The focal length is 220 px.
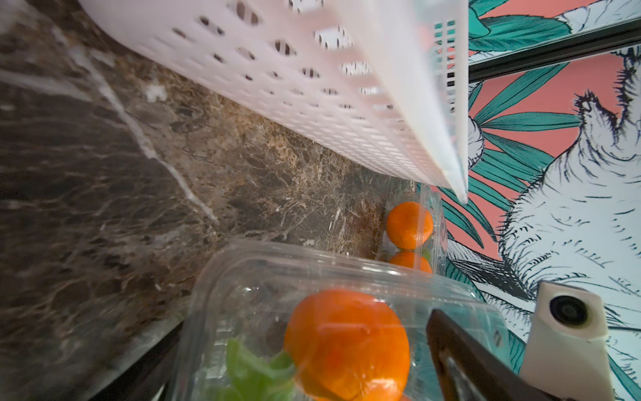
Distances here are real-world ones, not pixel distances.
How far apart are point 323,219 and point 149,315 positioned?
13.6 cm

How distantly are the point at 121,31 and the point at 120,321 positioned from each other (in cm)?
9.9

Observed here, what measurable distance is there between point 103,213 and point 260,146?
82mm

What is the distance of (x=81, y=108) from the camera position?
0.077 meters

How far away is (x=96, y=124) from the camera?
81 mm

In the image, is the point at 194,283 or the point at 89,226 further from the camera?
the point at 194,283

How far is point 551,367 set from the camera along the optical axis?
163mm

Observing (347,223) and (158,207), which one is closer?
(158,207)

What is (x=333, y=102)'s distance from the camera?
0.288 ft

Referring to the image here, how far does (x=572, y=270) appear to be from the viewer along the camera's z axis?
1.443 ft

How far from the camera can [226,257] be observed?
122mm

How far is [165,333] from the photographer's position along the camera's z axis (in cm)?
9.9

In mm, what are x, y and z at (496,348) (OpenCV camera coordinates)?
(397, 314, 490)

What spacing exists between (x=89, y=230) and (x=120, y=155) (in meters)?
0.027

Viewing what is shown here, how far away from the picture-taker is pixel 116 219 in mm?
85

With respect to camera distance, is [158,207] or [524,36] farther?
[524,36]

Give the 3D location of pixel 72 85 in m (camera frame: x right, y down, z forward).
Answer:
(-0.082, -0.034, 0.076)
